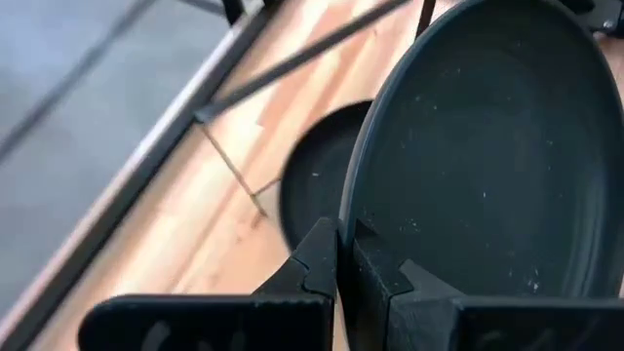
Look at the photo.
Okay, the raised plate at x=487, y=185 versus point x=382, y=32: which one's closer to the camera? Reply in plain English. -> In this photo, of the raised plate at x=487, y=185 and point x=382, y=32, the one closer to the camera is the raised plate at x=487, y=185.
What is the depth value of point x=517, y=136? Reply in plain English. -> The estimated depth of point x=517, y=136 from the camera is 0.148 m.
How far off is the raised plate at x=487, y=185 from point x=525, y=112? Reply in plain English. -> The estimated distance from the raised plate at x=487, y=185 to point x=525, y=112 is 0.041 m.
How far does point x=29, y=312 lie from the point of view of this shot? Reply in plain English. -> Point x=29, y=312 sits 0.340 m from the camera.
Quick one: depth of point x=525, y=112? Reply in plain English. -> From the lens, point x=525, y=112 is about 0.148 m away.
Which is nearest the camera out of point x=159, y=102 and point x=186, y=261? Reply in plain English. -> Between point x=186, y=261 and point x=159, y=102, the nearer to the camera turns out to be point x=186, y=261.
